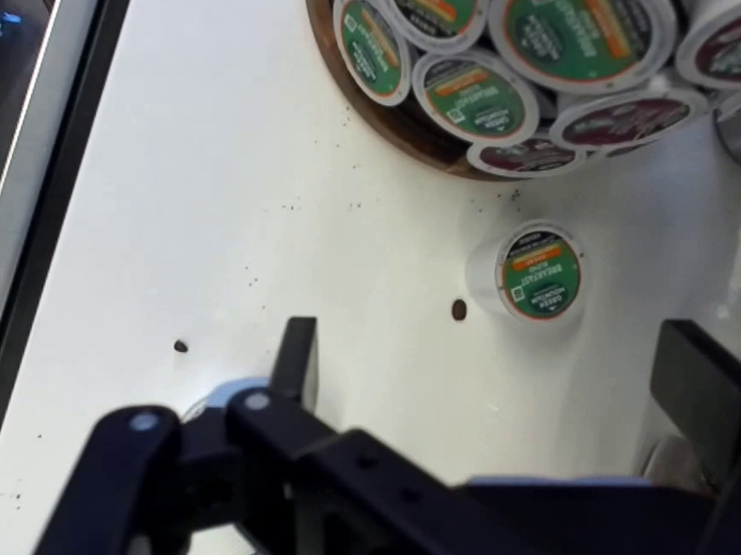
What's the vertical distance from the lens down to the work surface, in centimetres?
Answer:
around 29.5 centimetres
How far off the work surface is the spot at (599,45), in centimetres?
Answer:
around 14.6 centimetres
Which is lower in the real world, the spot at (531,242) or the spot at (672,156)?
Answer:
the spot at (672,156)
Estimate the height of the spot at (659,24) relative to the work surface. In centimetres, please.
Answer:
around 16.4 centimetres
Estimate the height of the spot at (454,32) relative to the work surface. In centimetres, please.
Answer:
around 11.4 centimetres
